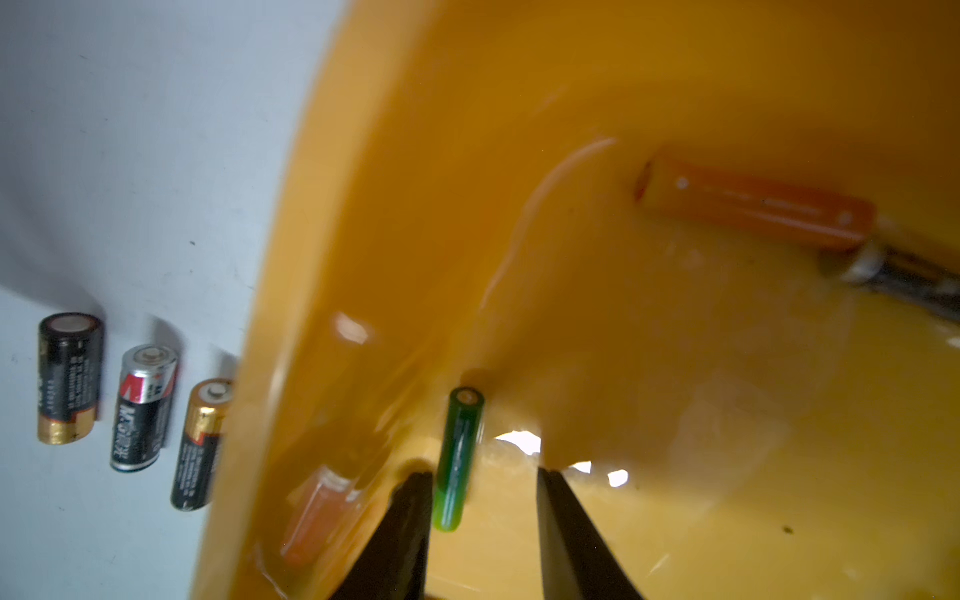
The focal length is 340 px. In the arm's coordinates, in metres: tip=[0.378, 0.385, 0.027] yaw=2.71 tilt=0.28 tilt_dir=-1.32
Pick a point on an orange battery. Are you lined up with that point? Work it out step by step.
Orange battery: at (753, 208)
Where the gripper would land: (488, 458)
Offset right in the image: about 0.058 m
Offset up in the image: about 0.073 m
Image right, in the arm's axes = (cos(yaw), sin(yaw)) = (cos(2.71), sin(2.71)) = (-0.908, 0.418)
Image up, in the arm's axes = (-sin(yaw), cos(yaw)) = (-0.418, -0.908)
Move = offset right * image right + offset up * image up = 0.058 * (-0.908, 0.418) + 0.073 * (-0.418, -0.908) = (-0.083, -0.042) m
Goal = tip + move = (0.378, 0.385) + (-0.083, -0.042) = (0.295, 0.343) m
Length of the move = sqrt((-0.083)^2 + (-0.042)^2) = 0.093 m
Lined up (within 0.02 m)? 0.093 >= 0.02, so no
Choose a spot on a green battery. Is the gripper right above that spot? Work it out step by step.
Green battery: at (459, 457)
Where the gripper would land: (488, 458)
Offset right in the image: about -0.008 m
Offset up in the image: about 0.005 m
Image right, in the arm's axes = (cos(yaw), sin(yaw)) = (cos(2.71), sin(2.71)) = (-0.908, 0.418)
Image up, in the arm's axes = (-sin(yaw), cos(yaw)) = (-0.418, -0.908)
Move = offset right * image right + offset up * image up = -0.008 * (-0.908, 0.418) + 0.005 * (-0.418, -0.908) = (0.005, -0.008) m
Goal = tip + move = (0.378, 0.385) + (0.005, -0.008) = (0.383, 0.377) m
Length of the move = sqrt(0.005^2 + (-0.008)^2) = 0.009 m
Lined up (within 0.02 m)? 0.009 < 0.02, so yes
